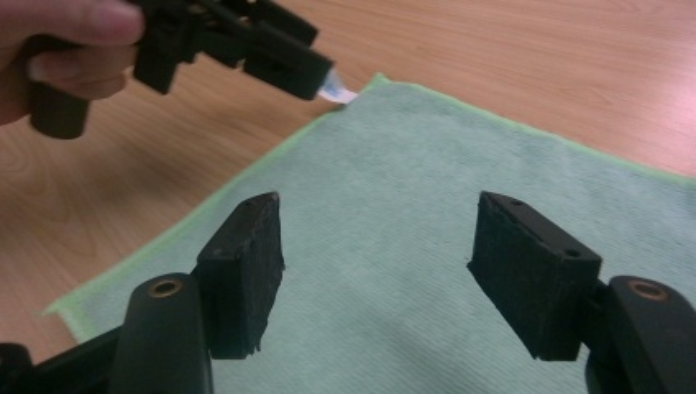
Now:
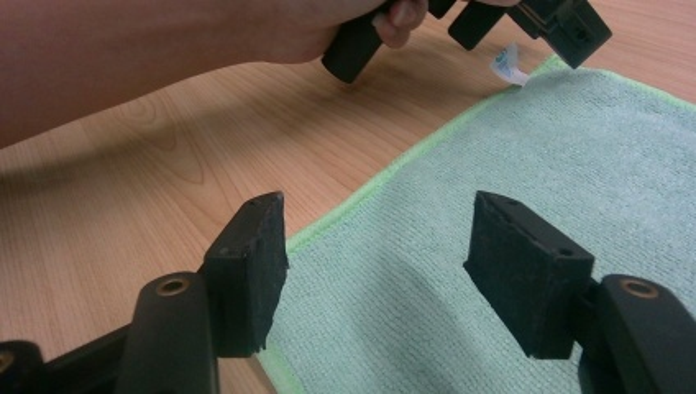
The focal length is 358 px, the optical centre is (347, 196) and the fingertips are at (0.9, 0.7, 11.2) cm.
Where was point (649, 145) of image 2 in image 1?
[434, 142]
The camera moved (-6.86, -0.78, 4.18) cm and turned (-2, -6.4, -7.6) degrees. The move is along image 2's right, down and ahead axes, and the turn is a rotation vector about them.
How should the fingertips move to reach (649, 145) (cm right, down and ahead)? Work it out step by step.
In image 1: (434, 142)
Lens distortion: small
Corrected for the turn = (434, 142) rotated by (2, 6.4, 7.6) degrees = (486, 142)
Parallax in x = 486 - 649 = -163 px
Pixels from centre = 486 - 347 = 139 px
Depth = (focal length * move right - pixels from centre * move ahead) / parallax = (358 * (-6.86) - 139 * 4.18) / (-163) = (-2455.88 - 581.02) / (-163) = -3036.9 / (-163) = 18.6 cm
Right of the camera = (x - centre x) * depth / focal length = (649 - 347) * 18.6 / 358 = 15.7 cm
Down from the camera = (y - centre y) * depth / focal length = (145 - 196) * 18.6 / 358 = -2.6 cm
From the fingertips = (right, down, depth) - fingertips = (15.7, -2.6, 18.6) - (0.9, 0.7, 11.2) = (14.8, -3.3, 7.4) cm
Would closing now pinch that exact spot? no
